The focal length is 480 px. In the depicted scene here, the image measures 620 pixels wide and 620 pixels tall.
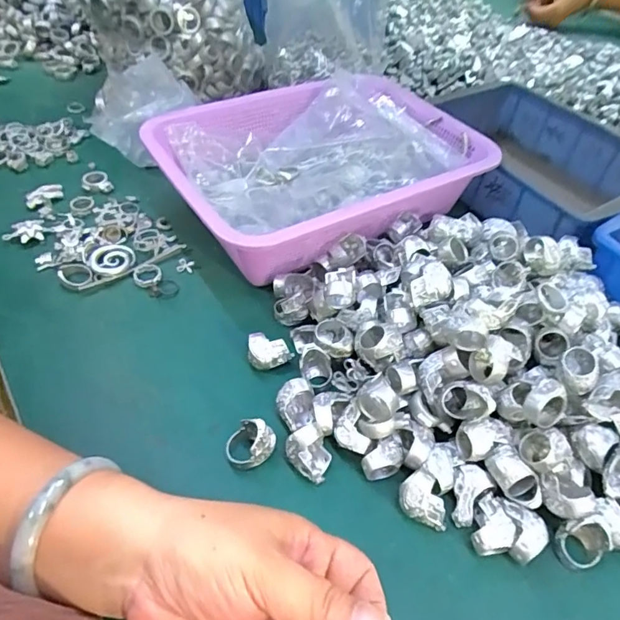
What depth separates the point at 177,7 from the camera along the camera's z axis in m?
0.52

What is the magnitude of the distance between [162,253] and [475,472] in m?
0.32

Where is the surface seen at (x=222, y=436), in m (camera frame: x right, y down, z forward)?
(-0.062, 0.089, 0.340)

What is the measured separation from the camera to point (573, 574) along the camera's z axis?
0.946 feet

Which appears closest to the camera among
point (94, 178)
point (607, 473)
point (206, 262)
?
point (607, 473)

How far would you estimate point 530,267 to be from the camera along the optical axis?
0.37m

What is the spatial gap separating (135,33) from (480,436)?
1.785 feet

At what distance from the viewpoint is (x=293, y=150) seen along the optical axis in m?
0.52

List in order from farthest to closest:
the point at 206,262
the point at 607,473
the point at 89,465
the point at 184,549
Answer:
1. the point at 206,262
2. the point at 607,473
3. the point at 89,465
4. the point at 184,549

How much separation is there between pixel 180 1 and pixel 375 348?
0.45 metres

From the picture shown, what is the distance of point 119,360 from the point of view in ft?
1.24

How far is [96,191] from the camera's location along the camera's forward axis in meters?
0.51

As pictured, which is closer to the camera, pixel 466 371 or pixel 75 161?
pixel 466 371

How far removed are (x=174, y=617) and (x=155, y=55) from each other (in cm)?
53.9

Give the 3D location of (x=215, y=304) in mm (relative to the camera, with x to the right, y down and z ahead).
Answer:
(-83, -5, 422)

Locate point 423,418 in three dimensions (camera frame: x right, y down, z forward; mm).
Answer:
(77, 73, 326)

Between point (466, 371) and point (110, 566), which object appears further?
point (466, 371)

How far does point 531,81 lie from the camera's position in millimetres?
672

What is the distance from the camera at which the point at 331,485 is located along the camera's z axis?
0.32m

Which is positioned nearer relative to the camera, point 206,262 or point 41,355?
point 41,355

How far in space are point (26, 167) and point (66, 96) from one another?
0.641ft

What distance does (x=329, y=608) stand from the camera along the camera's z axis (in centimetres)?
19.1

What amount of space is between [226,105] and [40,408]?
340 mm
